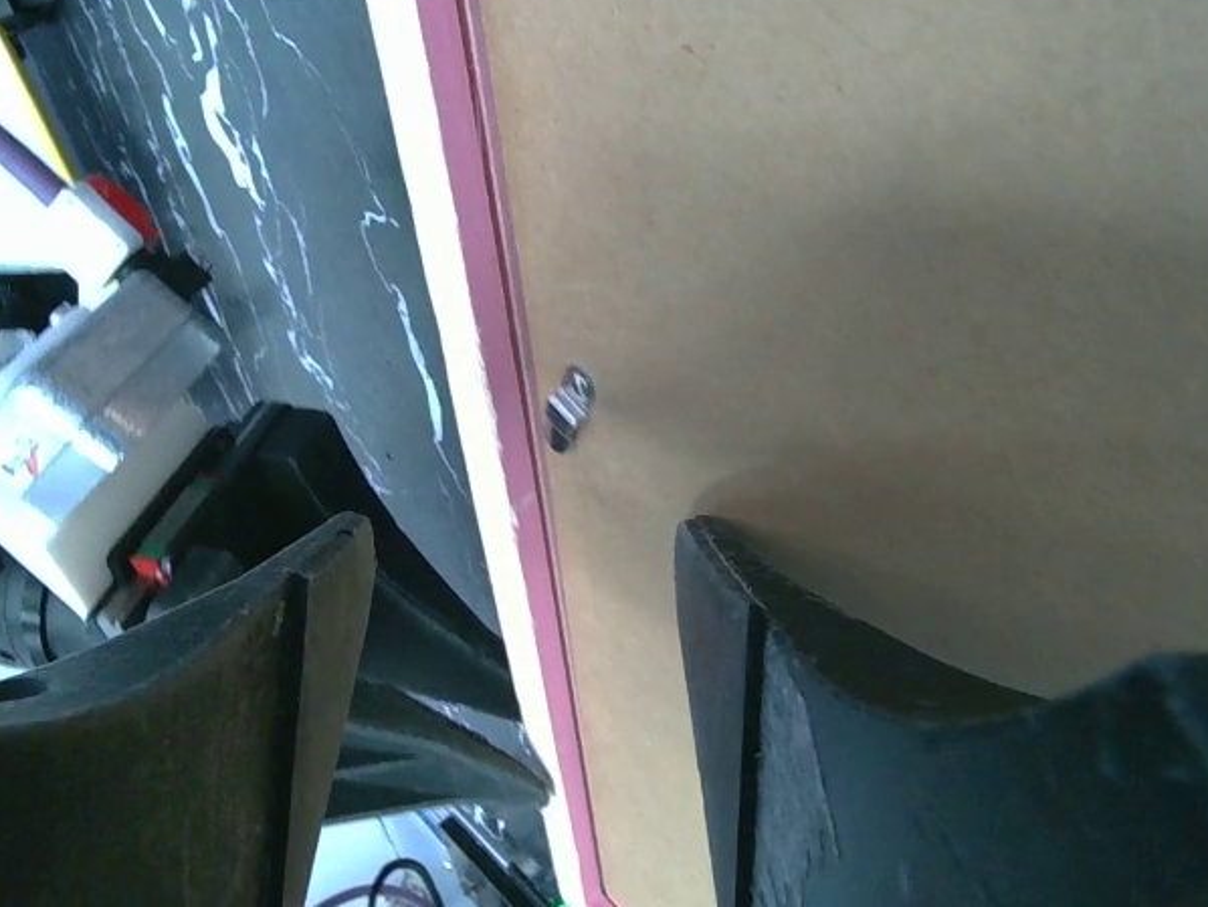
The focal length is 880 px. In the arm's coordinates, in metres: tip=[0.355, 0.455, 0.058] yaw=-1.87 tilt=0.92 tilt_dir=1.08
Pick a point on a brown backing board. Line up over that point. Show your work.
Brown backing board: at (964, 215)
Spot straight below the gripper: (626, 473)
Error right in the image ≈ 0.045 m
Error up in the image ≈ 0.069 m
Image right, in the arm's axes = (cos(yaw), sin(yaw)) = (cos(-1.87), sin(-1.87)) = (-0.295, -0.956)
Image up, in the arm's axes = (-sin(yaw), cos(yaw)) = (0.956, -0.295)
Move = error right × image right + error up × image up = 0.045 × (-0.295, -0.956) + 0.069 × (0.956, -0.295) = (0.053, -0.063) m
Goal = tip + move = (0.355, 0.455) + (0.053, -0.063) = (0.408, 0.392) m
Distance to move = √(0.053² + (-0.063)²) = 0.082 m
Already lined up (within 0.02 m)? 0.082 ≥ 0.02, so no
